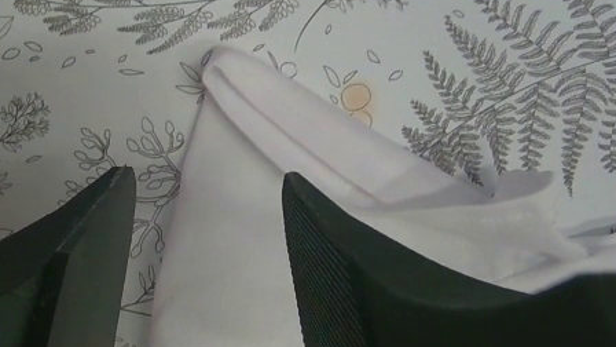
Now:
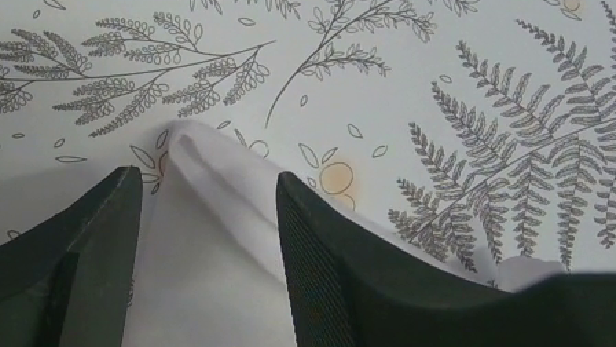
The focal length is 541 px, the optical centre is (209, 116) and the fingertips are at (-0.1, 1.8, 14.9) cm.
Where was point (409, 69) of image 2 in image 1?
[424, 4]
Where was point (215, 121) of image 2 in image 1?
[251, 44]
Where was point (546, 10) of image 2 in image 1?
out of view
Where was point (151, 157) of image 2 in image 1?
[197, 72]
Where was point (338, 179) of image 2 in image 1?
[358, 98]
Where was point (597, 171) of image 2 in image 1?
[603, 102]
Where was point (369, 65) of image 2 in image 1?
[387, 0]
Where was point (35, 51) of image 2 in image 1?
out of view
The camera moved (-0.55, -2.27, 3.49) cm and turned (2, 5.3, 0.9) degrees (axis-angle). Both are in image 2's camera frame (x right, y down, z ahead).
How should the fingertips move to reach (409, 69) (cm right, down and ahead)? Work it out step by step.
Same point in image 1: (424, 4)
Lens distortion: small
With the camera's turn undone = (424, 4) rotated by (-2, -5.3, -0.9) degrees = (365, 24)
Parallax in y = 24 − 69 = -45 px
Pixels from centre = 24 − 116 = -92 px
Depth = (focal length × move down − pixels from centre × move ahead) ÷ parallax = (541 × (-2.27) − (-92) × 3.49) ÷ (-45) = (-1228.07 − (-321.08)) ÷ (-45) = -906.99 ÷ (-45) = 20.2 cm
Right of the camera = (x − centre x) × depth ÷ focal length = (409 − 209) × 20.2 ÷ 541 = 7.5 cm
Down from the camera = (y − centre y) × depth ÷ focal length = (69 − 116) × 20.2 ÷ 541 = -1.8 cm
From the fingertips = (right, down, depth) − fingertips = (7.5, -1.8, 20.2) − (-0.1, 1.8, 14.9) = (7.6, -3.6, 5.3) cm
Is that point where the fingertips would close? no
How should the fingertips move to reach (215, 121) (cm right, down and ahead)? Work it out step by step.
Same point in image 1: (251, 44)
Lens distortion: small
With the camera's turn undone = (251, 44) rotated by (-2, -5.3, -0.9) degrees = (200, 63)
Parallax in y = 63 − 121 = -58 px
Pixels from centre = 63 − 116 = -53 px
Depth = (focal length × move down − pixels from centre × move ahead) ÷ parallax = (541 × (-2.27) − (-53) × 3.49) ÷ (-58) = (-1228.07 − (-184.97)) ÷ (-58) = -1043.1 ÷ (-58) = 18.0 cm
Right of the camera = (x − centre x) × depth ÷ focal length = (215 − 209) × 18.0 ÷ 541 = 0.2 cm
Down from the camera = (y − centre y) × depth ÷ focal length = (121 − 116) × 18.0 ÷ 541 = 0.2 cm
From the fingertips = (right, down, depth) − fingertips = (0.2, 0.2, 18.0) − (-0.1, 1.8, 14.9) = (0.3, -1.6, 3.1) cm
Is that point where the fingertips would close? no
